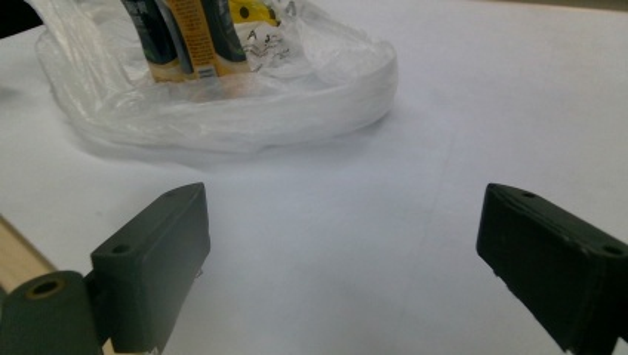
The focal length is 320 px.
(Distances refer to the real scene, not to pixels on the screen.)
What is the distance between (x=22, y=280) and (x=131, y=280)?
18.5 centimetres

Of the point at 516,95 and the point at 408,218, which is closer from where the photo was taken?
the point at 408,218

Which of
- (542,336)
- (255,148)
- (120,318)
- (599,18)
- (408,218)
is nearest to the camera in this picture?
(120,318)

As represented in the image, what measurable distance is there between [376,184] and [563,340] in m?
0.146

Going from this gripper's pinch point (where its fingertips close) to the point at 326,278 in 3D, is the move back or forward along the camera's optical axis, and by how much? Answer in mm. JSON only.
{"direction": "forward", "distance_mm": 55}

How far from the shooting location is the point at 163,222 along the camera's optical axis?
0.073m

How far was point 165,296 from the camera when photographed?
0.232 feet

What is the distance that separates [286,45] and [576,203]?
27.4cm

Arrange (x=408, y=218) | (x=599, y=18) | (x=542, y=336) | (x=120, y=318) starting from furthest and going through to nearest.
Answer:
(x=599, y=18) → (x=408, y=218) → (x=542, y=336) → (x=120, y=318)

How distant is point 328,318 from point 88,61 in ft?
1.087

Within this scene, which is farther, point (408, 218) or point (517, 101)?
point (517, 101)

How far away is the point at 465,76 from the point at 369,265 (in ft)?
0.689

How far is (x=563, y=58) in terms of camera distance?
0.949 feet

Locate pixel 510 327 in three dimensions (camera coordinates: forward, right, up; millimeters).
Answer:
(143, 88, -68)

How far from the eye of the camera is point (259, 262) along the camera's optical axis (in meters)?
0.178

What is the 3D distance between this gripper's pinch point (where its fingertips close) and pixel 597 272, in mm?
70

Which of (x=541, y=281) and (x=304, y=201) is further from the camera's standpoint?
(x=304, y=201)

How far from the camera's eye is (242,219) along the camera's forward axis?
0.200 metres

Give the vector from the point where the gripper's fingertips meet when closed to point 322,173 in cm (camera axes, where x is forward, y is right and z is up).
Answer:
(10.8, -0.3, 0.9)

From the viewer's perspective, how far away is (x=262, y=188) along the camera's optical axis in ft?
0.709

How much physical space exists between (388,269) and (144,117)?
23.7cm

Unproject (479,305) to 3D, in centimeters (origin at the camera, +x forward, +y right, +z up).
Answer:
(15.1, 7.8, -6.1)

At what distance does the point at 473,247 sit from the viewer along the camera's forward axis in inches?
6.74

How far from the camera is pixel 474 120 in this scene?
0.800 feet

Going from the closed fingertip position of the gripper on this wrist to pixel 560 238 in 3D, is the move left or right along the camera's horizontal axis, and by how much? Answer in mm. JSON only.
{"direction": "right", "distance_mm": 42}

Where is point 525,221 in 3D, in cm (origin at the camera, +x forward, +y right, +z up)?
(7.5, 5.0, -1.0)

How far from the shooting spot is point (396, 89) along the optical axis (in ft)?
0.922
